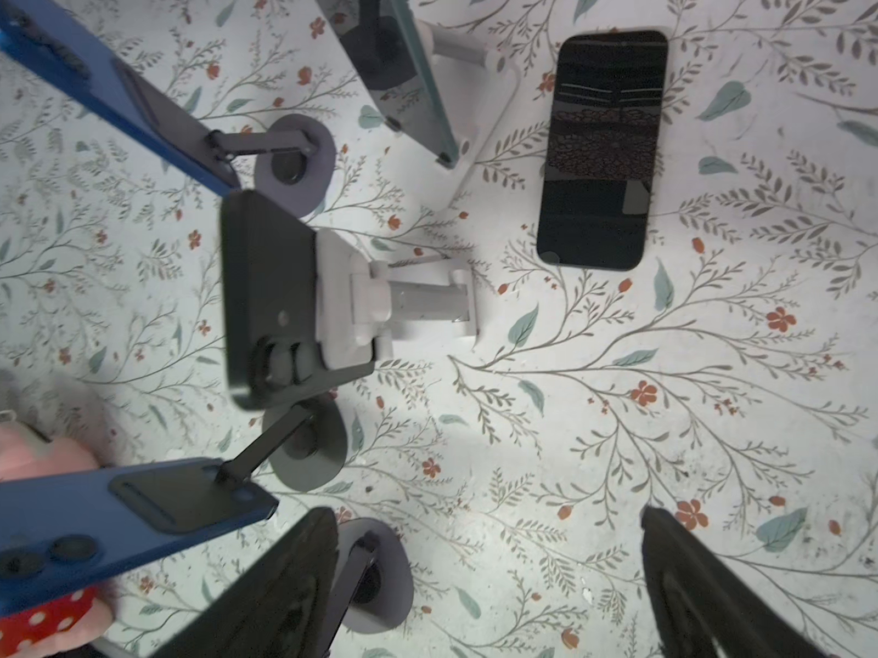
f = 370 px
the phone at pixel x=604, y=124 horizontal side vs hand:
right
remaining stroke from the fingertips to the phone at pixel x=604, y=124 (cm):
21
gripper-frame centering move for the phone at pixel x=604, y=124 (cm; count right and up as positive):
8, 9
